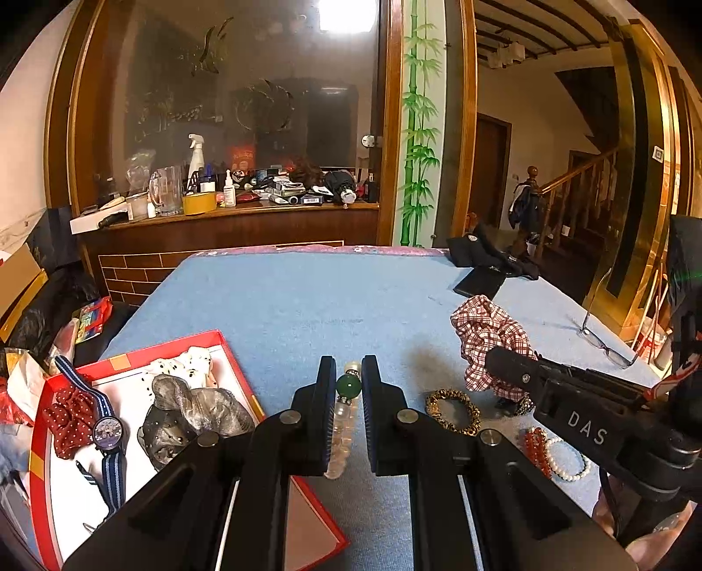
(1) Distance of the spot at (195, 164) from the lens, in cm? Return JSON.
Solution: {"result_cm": 77.6}
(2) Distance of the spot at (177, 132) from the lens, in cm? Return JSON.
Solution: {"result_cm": 70.3}
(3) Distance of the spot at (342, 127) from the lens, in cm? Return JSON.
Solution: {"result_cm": 76.5}
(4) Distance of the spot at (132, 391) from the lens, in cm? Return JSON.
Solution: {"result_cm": 20.9}
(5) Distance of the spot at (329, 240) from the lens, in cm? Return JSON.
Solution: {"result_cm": 78.1}
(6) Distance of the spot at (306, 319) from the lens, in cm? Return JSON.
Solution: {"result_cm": 38.1}
